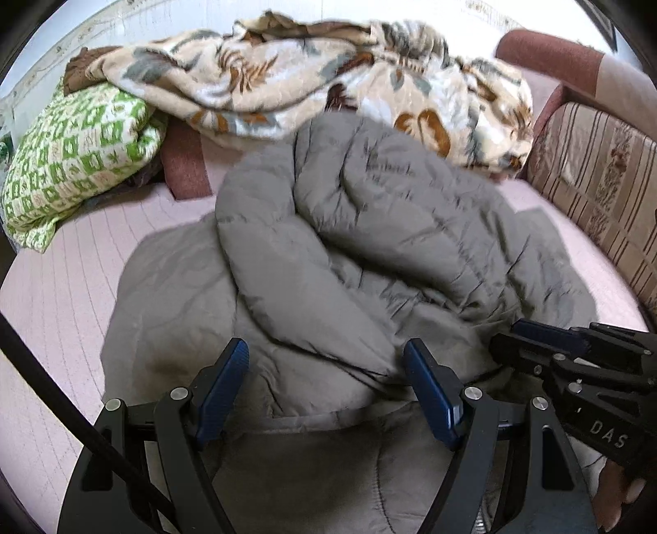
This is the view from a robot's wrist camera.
**Question:** What depth would a depth sensor at the camera report for the point at 478,275? Use a full sentence.
**Answer:** The camera is separated from the point at 478,275 by 131 mm.

**Question:** I need to know which is nearer the camera, the point at 303,152 or the point at 295,450. Use a full sentence.
**Answer:** When the point at 303,152 and the point at 295,450 are compared by distance to the camera, the closer is the point at 295,450.

**Question:** Nearer to camera: the point at 274,408, or the point at 496,239? Use a full sentence.
**Answer:** Of the point at 274,408 and the point at 496,239, nearest the camera position is the point at 274,408.

**Question:** I'd like to know which is nearer the camera: the point at 306,367 or the point at 234,107. Use a full sentence.
**Answer:** Between the point at 306,367 and the point at 234,107, the one more in the foreground is the point at 306,367.

